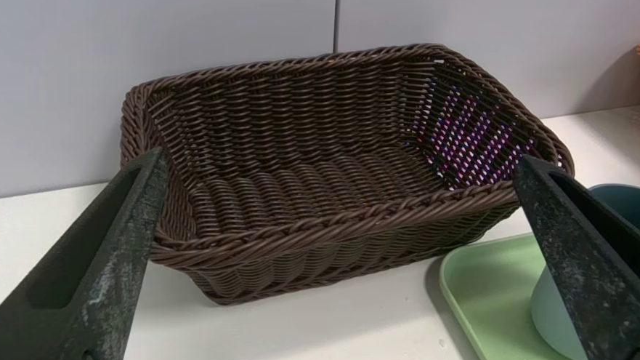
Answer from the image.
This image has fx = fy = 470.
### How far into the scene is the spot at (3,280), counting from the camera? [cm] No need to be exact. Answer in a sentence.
The range from the camera to the spot at (3,280) is 35 centimetres.

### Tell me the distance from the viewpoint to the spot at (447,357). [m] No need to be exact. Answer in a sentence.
The spot at (447,357) has a depth from the camera of 0.32 metres.

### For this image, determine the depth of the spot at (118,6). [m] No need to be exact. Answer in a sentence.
Looking through the camera, the spot at (118,6) is about 0.34 metres away.

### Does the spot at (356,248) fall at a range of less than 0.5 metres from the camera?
Yes

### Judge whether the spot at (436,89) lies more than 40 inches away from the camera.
No

